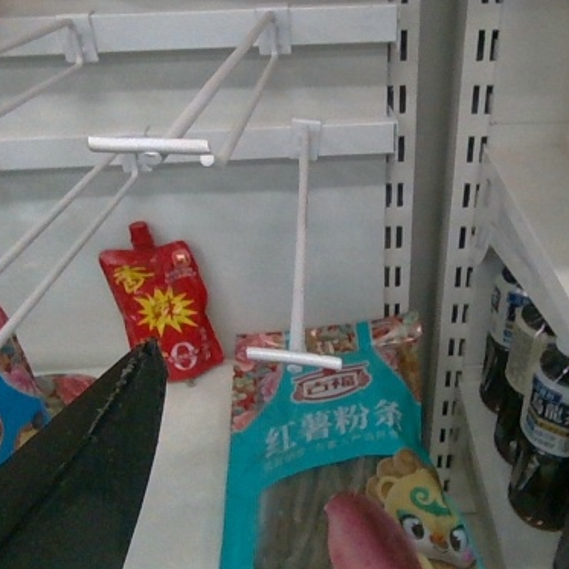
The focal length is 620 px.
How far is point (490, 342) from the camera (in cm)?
66.0
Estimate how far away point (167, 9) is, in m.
0.483
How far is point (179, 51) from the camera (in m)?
0.498
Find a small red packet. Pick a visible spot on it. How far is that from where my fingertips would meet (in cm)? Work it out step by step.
Where the fingertips would meet: at (414, 369), depth ≈ 10.0 cm
Small red packet: at (156, 284), depth ≈ 60.9 cm
Ahead = object depth - fingertip depth = 60.9 - 10.0 = 50.9 cm
Right of the fingertips ≈ -21.2 cm
Down from the fingertips ≈ 3.1 cm
Straight-line distance = √(ahead² + right² + down²) = √(50.9² + (-21.2)² + 3.1²) = 55.2 cm
